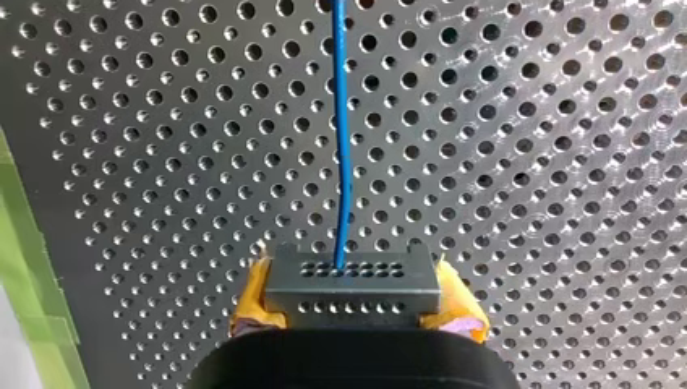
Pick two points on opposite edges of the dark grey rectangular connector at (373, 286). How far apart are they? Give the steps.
Actual size ≈ 4.1 cm
Edge pixels: (266, 286), (438, 286)
Size in pixels = 438 − 266 = 172 px
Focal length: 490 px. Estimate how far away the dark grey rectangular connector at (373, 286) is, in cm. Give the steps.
Distance from the camera = focal length × actual size / size in pixels = 490 × 4.1 / 172 = 11.7 cm
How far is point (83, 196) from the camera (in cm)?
30.6
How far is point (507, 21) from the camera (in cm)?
23.9
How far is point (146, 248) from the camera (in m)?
0.320
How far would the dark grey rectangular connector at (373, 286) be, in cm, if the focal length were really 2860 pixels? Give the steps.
Distance from the camera = focal length × actual size / size in pixels = 2860 × 4.1 / 172 = 68.2 cm
